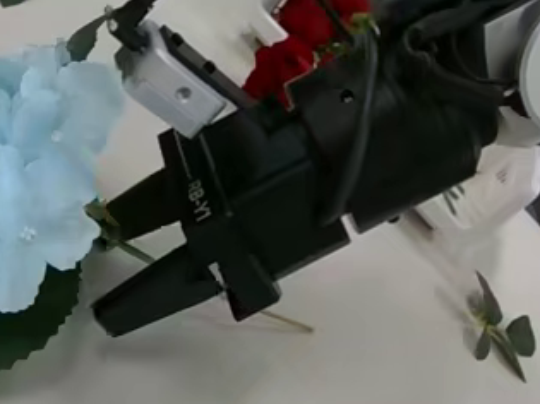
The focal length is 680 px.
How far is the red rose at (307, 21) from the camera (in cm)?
75.0
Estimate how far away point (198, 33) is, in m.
0.651
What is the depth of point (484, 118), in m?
0.319
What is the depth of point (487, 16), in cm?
30.7
